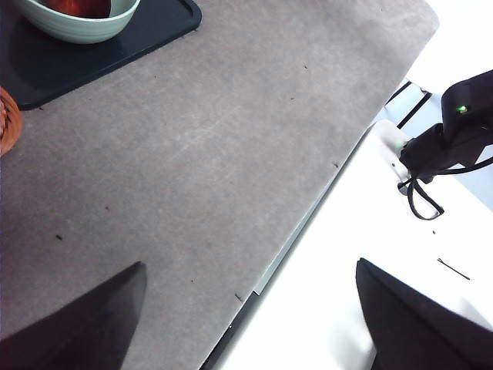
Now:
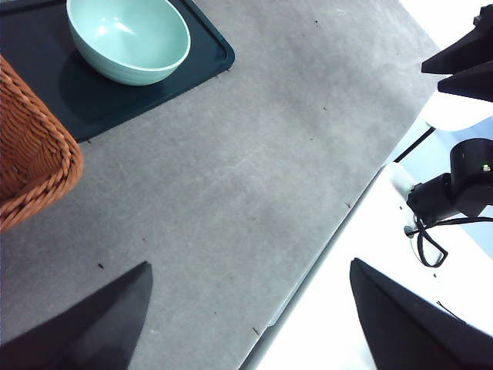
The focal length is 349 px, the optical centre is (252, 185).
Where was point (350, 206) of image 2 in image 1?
[338, 166]
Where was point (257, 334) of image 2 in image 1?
[240, 301]
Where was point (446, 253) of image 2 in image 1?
[443, 211]
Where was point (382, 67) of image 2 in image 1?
[366, 23]
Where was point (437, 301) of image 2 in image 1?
[438, 259]
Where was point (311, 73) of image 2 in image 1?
[288, 31]
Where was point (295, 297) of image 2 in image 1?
[281, 262]
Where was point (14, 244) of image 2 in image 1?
out of view
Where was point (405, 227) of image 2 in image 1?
[398, 184]
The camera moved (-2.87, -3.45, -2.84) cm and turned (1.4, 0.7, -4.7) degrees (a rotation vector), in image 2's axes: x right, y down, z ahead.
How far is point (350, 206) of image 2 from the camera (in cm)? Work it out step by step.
In image 1: (338, 166)
Lens distortion: small
Without the rotation = (338, 166) rotated by (-1.4, -0.7, 4.7) degrees = (334, 181)
Disparity in y = 181 - 206 = -25 px
Pixels from centre = 181 - 185 = -4 px
Depth = (focal length * move down - pixels from centre * move ahead) / disparity = (349 * (-3.45) - (-4) * (-2.84)) / (-25) = (-1204.05 - 11.36) / (-25) = -1215.41 / (-25) = 48.6 cm
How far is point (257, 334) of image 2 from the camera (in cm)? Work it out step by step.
In image 1: (240, 301)
Lens distortion: small
Without the rotation = (240, 301) rotated by (-1.4, -0.7, 4.7) degrees = (226, 309)
Disparity in x = 226 - 257 = -31 px
Pixels from centre = 226 - 252 = -26 px
Depth = (focal length * move right - pixels from centre * move ahead) / disparity = (349 * (-2.87) - (-26) * (-2.84)) / (-31) = (-1001.63 - 73.84) / (-31) = -1075.47 / (-31) = 34.7 cm
